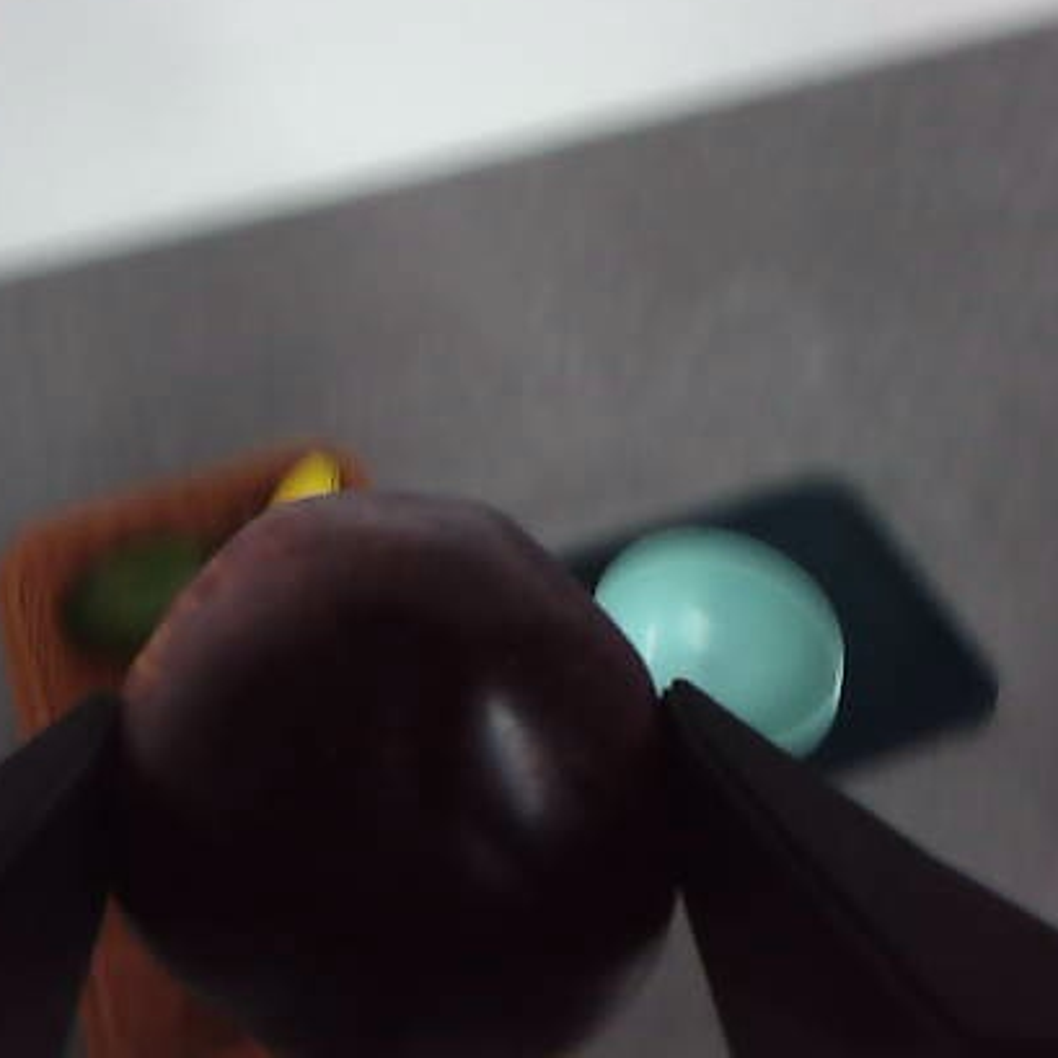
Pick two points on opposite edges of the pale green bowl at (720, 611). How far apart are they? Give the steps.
True span ≈ 12.5 cm
Edges: (609, 566), (842, 680)
Span in pixels = √((842 - 609)² + (680 - 566)²) = 259 px
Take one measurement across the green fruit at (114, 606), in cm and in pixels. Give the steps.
True span ≈ 7.2 cm
Edges: (81, 651), (166, 536)
Span in pixels = √((166 - 81)² + (651 - 536)²) = 143 px
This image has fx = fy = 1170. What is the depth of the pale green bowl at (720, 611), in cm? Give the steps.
Distance = focal length × true span / span in pixels = 1170 × 12.5 / 259 = 56.5 cm
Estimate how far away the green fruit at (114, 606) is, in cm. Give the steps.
Distance = focal length × true span / span in pixels = 1170 × 7.2 / 143 = 58.9 cm
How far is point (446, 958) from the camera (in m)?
0.092
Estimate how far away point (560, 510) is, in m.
0.687
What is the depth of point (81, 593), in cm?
59.6
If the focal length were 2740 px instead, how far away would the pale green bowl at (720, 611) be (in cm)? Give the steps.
Distance = focal length × true span / span in pixels = 2740 × 12.5 / 259 = 132.2 cm
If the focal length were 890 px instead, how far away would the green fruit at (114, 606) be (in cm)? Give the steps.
Distance = focal length × true span / span in pixels = 890 × 7.2 / 143 = 44.8 cm
